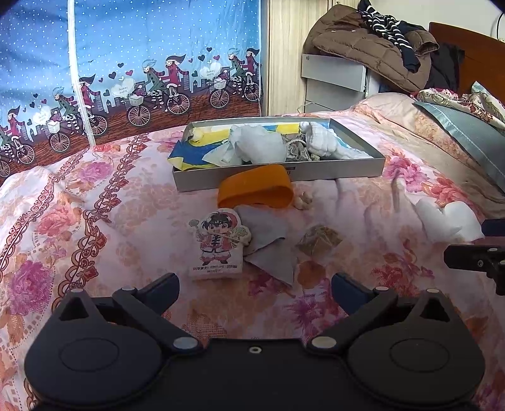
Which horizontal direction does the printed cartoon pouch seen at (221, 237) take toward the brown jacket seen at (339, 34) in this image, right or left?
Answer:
right
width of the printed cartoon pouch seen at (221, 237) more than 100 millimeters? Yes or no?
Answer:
No.
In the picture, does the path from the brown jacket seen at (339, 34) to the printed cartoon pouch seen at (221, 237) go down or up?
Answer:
down
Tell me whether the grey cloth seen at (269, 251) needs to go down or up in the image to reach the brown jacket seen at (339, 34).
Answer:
up
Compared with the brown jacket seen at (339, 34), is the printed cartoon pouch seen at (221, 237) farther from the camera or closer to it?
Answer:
closer
